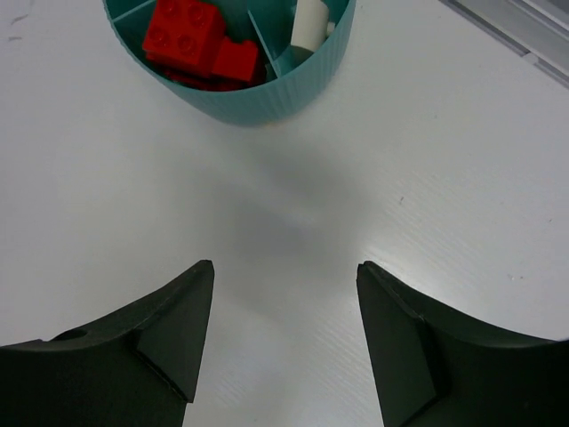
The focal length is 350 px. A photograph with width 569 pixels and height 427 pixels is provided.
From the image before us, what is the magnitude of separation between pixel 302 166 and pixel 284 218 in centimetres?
4.4

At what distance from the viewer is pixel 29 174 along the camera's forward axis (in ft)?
0.989

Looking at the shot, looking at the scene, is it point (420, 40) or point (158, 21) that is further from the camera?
point (420, 40)

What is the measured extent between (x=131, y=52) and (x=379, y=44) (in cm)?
18.5

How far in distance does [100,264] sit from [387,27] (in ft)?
1.003

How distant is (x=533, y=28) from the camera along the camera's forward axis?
0.926 feet

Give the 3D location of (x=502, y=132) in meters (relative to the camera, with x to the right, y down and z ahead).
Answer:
(0.164, -0.066, 0.268)

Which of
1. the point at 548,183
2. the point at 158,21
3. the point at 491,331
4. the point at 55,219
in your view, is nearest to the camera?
the point at 491,331

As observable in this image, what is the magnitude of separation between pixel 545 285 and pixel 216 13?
0.293 meters

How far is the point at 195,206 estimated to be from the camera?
287 millimetres

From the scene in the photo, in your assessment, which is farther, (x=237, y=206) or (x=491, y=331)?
(x=237, y=206)

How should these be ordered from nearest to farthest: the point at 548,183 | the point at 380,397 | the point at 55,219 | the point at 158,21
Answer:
the point at 380,397 → the point at 158,21 → the point at 548,183 → the point at 55,219

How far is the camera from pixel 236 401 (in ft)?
0.931

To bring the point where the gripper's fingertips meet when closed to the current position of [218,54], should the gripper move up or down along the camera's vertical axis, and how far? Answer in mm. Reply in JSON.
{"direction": "up", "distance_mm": 112}

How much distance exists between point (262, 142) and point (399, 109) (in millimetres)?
111

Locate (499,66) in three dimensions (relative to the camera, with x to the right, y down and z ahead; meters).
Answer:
(0.162, -0.118, 0.269)

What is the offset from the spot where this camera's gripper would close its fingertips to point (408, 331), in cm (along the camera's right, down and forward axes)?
(3.3, 0.7, -6.0)

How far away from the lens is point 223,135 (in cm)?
28.6

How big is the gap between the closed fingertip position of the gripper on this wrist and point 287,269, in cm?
13.3

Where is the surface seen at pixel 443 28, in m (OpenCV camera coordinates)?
(0.120, -0.149, 0.272)

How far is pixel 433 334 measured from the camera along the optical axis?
0.075 metres

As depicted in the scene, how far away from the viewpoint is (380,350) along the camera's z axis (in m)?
0.115

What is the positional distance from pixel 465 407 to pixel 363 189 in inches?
8.75

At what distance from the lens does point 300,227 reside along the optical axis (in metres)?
0.280

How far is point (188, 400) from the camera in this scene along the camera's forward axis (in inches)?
4.40

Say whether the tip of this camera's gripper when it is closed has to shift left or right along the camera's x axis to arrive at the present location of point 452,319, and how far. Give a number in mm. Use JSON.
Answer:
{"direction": "right", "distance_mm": 42}

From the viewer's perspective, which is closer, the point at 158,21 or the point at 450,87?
the point at 158,21
